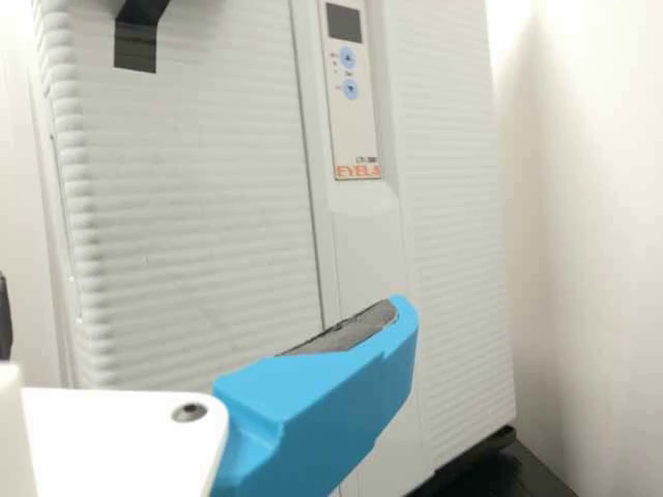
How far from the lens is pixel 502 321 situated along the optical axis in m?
0.317

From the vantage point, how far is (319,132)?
22.3cm

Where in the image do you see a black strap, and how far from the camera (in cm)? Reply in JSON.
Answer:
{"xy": [136, 52], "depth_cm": 17.5}

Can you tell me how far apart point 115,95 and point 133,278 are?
6.9 centimetres

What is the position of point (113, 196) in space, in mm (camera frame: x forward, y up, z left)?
(171, 20, 83)

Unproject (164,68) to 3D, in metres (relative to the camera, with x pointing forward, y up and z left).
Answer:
(0.180, 0.071, 0.068)

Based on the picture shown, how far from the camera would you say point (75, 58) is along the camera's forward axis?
16.4 centimetres

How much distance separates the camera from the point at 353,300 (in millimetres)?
235

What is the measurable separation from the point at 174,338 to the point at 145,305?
18mm

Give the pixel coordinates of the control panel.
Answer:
(349, 94)

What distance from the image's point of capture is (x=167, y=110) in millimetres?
181

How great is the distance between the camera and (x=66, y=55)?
163mm

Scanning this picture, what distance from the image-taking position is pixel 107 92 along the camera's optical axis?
170mm

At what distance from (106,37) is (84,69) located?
0.015 m

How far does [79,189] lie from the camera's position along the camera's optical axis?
165 millimetres

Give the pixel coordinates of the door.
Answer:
(196, 207)
